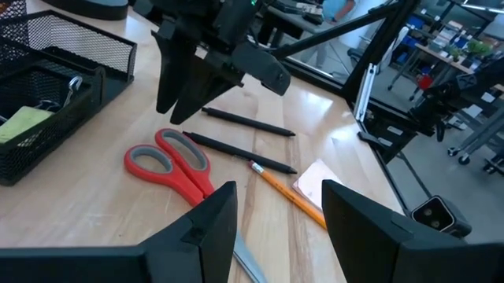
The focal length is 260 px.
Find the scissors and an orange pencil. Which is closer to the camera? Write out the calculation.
Scissors: at (186, 178), depth ≈ 23.3 cm
Orange pencil: at (300, 201), depth ≈ 27.3 cm
Comparison: 23.3 < 27.3
Closer to the camera: scissors
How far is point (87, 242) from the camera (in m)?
0.168
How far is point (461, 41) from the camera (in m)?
3.747
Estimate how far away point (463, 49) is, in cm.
361.6
